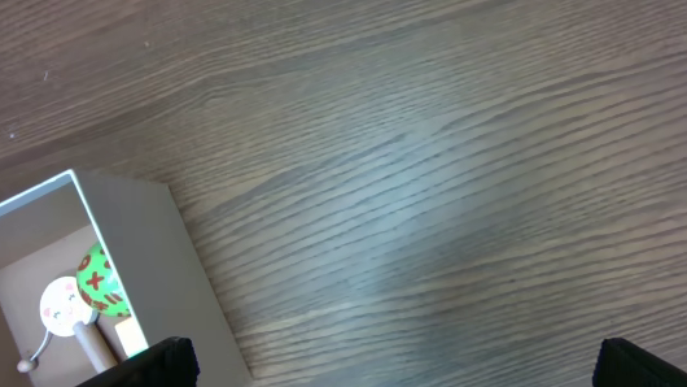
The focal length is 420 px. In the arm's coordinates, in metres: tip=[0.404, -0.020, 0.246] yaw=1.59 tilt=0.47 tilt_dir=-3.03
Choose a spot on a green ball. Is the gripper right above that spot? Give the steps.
Green ball: pixel (100, 288)
Spot straight below the gripper: (404, 263)
Gap right in the image ≈ -0.216 m
Gap up in the image ≈ -0.016 m
Image right, in the arm's axes = (cos(yaw), sin(yaw)) = (cos(1.59), sin(1.59)) = (-0.019, 1.000)
Image up, in the arm's axes = (-sin(yaw), cos(yaw)) = (-1.000, -0.019)
Move = gap right · image right + gap up · image up = -0.216 · (-0.019, 1.000) + (-0.016) · (-1.000, -0.019) = (0.020, -0.216) m
Target = tip + move = (0.404, -0.020) + (0.020, -0.216) = (0.424, -0.236) m
Length of the move = √(0.020² + (-0.216)²) = 0.217 m
Lined up (within 0.02 m)? 0.217 ≥ 0.02, so no
